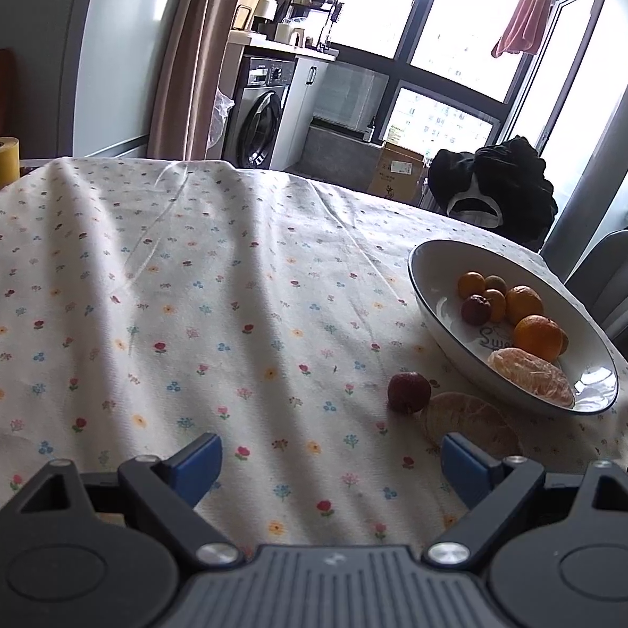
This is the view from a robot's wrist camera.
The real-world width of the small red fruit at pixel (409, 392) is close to 2.6 centimeters.
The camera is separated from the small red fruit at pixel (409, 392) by 22.4 centimeters.
